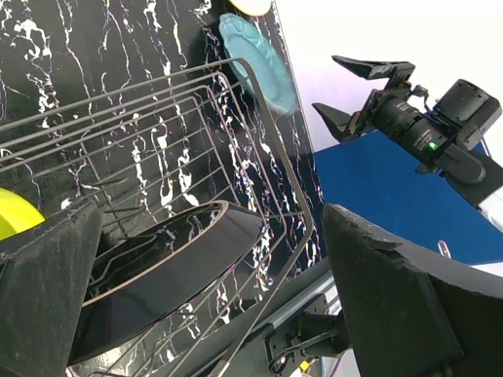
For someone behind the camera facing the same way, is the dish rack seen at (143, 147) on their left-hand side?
yes
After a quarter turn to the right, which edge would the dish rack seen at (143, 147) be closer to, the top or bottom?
top
